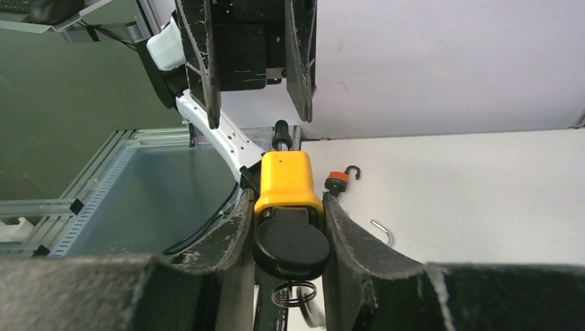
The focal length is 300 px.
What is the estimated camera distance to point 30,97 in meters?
1.520

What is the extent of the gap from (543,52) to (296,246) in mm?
824

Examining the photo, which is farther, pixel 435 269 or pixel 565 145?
pixel 565 145

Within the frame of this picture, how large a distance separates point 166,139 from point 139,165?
0.362ft

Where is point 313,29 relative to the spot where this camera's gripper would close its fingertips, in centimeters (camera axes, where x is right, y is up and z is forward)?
(1.4, 11.2, 5.7)

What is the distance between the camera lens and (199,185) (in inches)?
27.61

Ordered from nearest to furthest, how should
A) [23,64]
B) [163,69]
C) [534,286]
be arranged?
[534,286] → [163,69] → [23,64]

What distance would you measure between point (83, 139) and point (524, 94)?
2.008m

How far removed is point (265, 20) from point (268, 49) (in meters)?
0.022

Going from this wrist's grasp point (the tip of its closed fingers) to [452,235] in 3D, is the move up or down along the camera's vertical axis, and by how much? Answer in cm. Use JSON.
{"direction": "down", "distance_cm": 11.0}

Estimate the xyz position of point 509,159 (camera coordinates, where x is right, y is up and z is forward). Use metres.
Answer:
(0.477, 0.013, 0.655)

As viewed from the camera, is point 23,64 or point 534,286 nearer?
point 534,286

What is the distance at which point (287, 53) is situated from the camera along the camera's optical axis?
20.8 centimetres

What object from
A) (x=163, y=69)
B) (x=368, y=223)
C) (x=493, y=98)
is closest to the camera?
(x=163, y=69)

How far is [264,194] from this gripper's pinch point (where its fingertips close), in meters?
0.034

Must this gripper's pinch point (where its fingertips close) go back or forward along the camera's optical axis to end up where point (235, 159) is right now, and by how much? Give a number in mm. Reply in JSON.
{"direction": "forward", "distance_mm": 356}

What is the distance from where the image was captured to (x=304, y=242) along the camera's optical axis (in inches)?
3.64

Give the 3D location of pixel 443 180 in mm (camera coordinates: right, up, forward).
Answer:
(317, -32, 634)

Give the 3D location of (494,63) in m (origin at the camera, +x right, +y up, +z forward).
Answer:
(0.455, 0.234, 0.671)

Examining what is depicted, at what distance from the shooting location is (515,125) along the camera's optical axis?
0.776 m

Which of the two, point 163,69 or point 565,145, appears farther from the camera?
point 565,145

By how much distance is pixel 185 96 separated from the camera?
53.6cm

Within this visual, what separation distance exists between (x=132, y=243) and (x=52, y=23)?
0.420 meters

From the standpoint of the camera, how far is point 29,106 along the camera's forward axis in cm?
153.9

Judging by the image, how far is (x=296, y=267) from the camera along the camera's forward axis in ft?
0.276

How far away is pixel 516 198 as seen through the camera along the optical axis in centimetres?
57.8

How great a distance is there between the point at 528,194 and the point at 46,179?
2.049 meters
